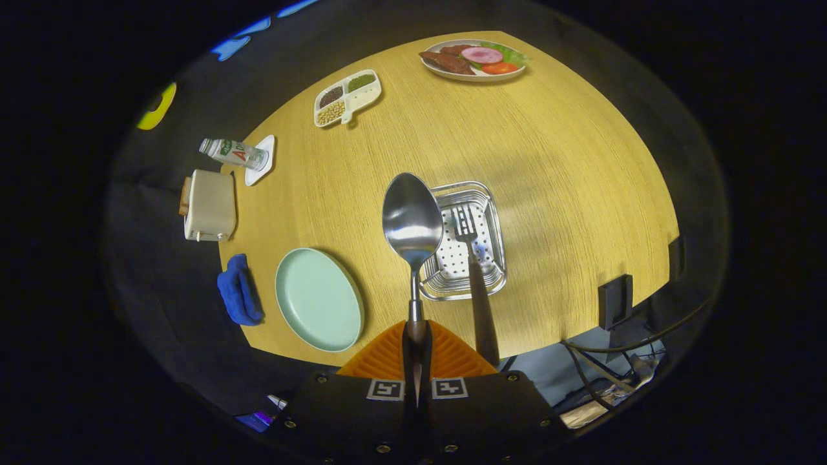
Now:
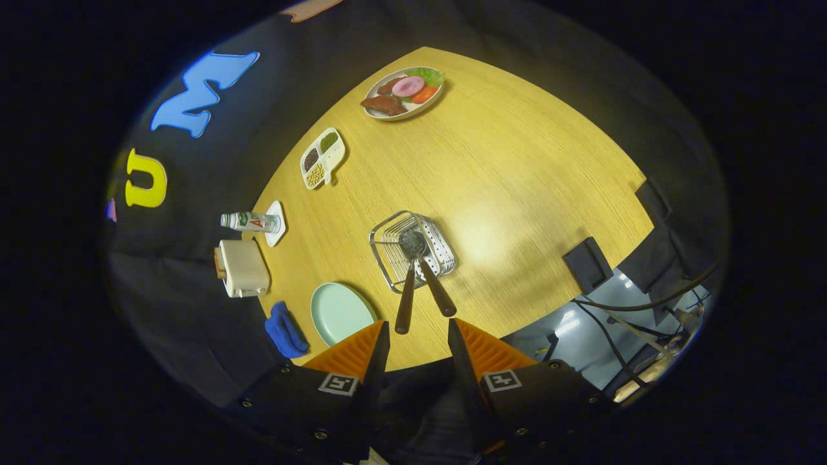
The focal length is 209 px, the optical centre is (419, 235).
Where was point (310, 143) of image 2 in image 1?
[338, 80]
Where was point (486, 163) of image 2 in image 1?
[555, 159]
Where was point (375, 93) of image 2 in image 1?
[437, 50]
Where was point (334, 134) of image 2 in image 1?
[371, 76]
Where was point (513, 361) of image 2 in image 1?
on the gripper
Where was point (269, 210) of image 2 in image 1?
[260, 144]
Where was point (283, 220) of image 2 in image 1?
[272, 157]
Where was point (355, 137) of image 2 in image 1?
[397, 85]
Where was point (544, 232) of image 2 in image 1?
[592, 256]
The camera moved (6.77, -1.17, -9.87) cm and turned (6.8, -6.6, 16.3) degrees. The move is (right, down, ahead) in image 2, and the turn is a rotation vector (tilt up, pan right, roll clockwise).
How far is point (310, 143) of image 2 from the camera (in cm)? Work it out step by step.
In image 1: (338, 80)
Lens distortion: too large to triangulate
Depth ≈ 54.4 cm
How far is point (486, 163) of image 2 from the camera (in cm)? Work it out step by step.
In image 1: (555, 159)
Lens distortion: too large to triangulate
Depth ≈ 32.7 cm
